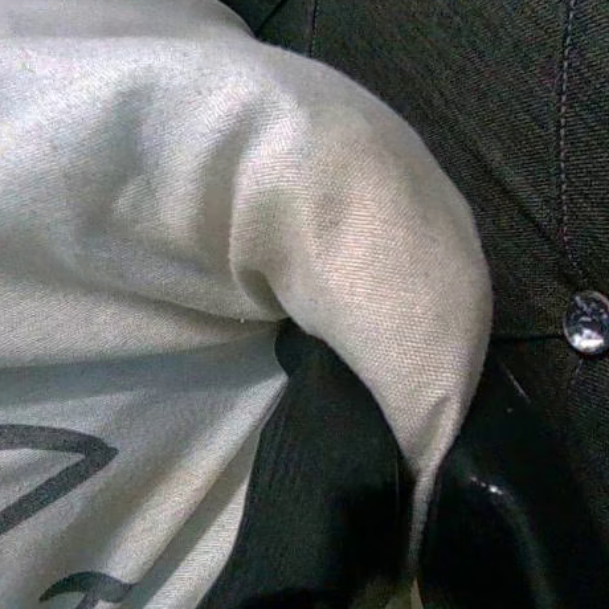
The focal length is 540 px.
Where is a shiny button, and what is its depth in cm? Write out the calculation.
Location: (588, 323)
Edges: (590, 290), (590, 355)
Apparent size = 355 - 290 = 65 px
Physical size ~ 1.4 cm
Distance from the camera = focal length * physical size / apparent size = 540 * 1.4 / 65 = 11.6 cm
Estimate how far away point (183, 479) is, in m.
0.091
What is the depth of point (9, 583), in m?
0.079
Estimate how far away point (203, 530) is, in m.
0.092
